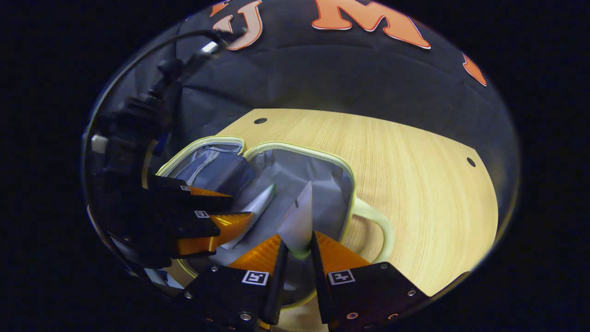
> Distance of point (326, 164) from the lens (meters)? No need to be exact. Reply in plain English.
Seen from the camera, point (326, 164) lies at a depth of 0.26 metres.
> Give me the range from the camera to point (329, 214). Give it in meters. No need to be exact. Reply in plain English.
The distance between the lens and point (329, 214) is 0.24 metres.
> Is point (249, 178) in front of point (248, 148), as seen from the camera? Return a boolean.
true
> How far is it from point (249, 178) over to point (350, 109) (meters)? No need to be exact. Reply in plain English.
The 3D distance between point (249, 178) and point (350, 109) comes to 0.45 metres.
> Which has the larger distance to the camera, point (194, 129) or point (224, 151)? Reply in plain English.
Of point (194, 129) and point (224, 151), the one farther from the camera is point (194, 129).
